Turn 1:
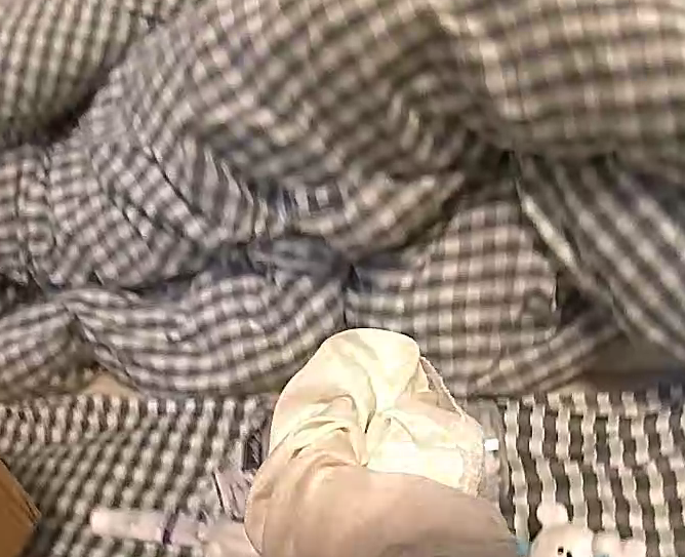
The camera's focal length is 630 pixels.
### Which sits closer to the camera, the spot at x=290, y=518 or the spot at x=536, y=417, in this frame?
spot at x=290, y=518

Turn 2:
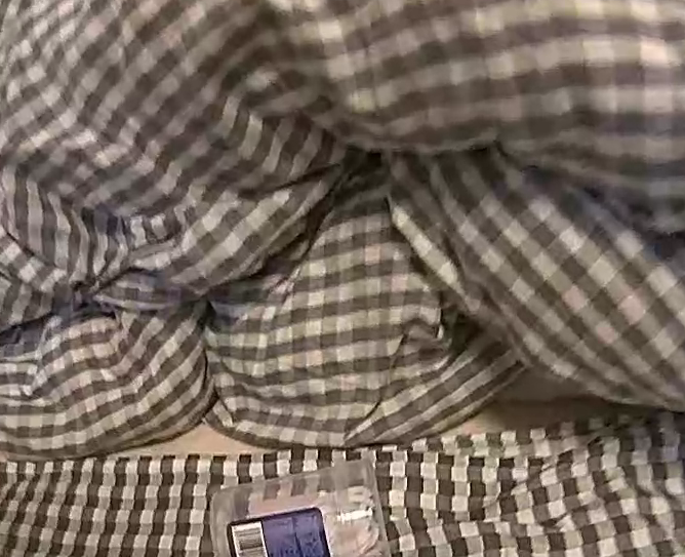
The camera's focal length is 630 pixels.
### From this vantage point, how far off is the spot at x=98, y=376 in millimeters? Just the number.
425

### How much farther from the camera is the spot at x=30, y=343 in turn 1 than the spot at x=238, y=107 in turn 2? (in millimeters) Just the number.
212

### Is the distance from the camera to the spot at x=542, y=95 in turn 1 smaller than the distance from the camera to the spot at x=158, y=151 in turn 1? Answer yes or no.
Yes

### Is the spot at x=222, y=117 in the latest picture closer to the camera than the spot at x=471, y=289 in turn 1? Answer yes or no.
Yes

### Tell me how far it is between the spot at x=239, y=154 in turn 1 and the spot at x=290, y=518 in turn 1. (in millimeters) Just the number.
376

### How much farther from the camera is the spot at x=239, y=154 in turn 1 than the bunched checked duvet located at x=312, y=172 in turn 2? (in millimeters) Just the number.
69

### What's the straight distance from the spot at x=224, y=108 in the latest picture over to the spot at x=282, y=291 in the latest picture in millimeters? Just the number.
134

